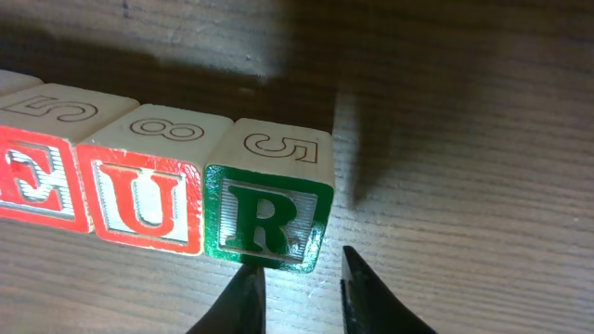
(1) Estimate the left/right move needed to align the gripper with the cube at (269, 186).
Solution: left: 0.2 inches
